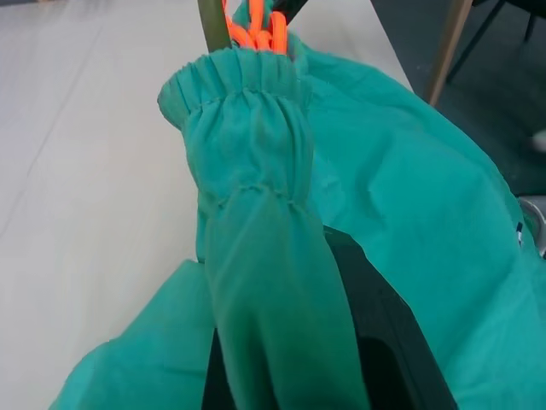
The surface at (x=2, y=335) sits 22.6 centimetres from the camera.
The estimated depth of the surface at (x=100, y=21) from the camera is 50.5 centimetres.
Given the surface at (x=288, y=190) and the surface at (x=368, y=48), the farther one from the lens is the surface at (x=368, y=48).
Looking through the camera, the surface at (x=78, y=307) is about 23.2 centimetres away.
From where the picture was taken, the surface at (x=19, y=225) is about 28.2 centimetres away.
